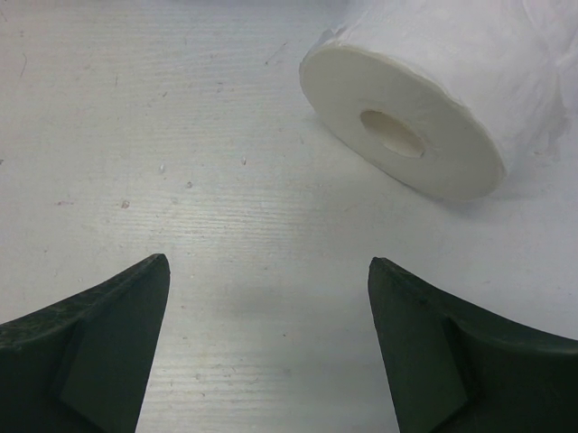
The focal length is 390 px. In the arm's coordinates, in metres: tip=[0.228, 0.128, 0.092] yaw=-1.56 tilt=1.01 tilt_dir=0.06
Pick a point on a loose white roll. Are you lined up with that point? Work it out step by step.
Loose white roll: pixel (428, 117)
Where the gripper would land if lowered straight down: (280, 266)
Offset right in the picture ≈ 0.065 m
Offset up in the picture ≈ 0.058 m
Picture right, in the arm's axes = (cos(yaw), sin(yaw)) = (cos(-1.56), sin(-1.56)) = (0.011, -1.000)
Picture up, in the arm's axes = (-sin(yaw), cos(yaw)) = (1.000, 0.011)
Move = offset right * picture right + offset up * picture up = 0.065 * (0.011, -1.000) + 0.058 * (1.000, 0.011) = (0.059, -0.064) m
Target = tip + move = (0.228, 0.128) + (0.059, -0.064) = (0.287, 0.064) m
Distance to move = sqrt(0.059^2 + (-0.064)^2) = 0.087 m
Lined up (within 0.02 m)? 0.087 >= 0.02, so no
